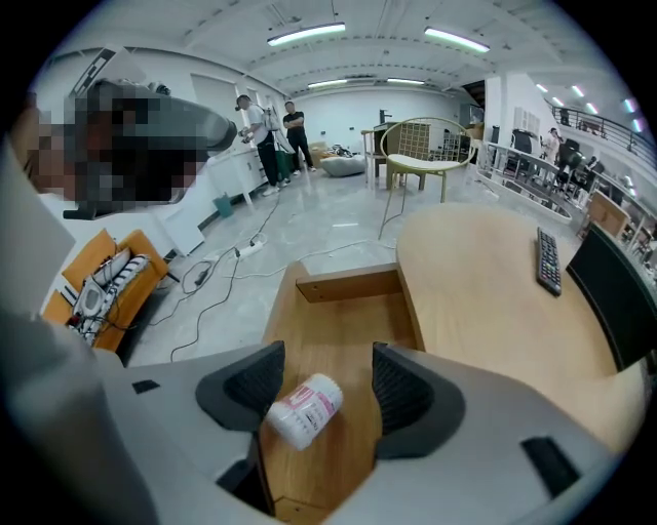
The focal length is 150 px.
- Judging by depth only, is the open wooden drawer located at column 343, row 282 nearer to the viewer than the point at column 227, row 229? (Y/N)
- Y
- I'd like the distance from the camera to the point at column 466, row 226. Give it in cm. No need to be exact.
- 21 centimetres
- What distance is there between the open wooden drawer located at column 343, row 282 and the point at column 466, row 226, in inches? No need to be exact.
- 9 inches
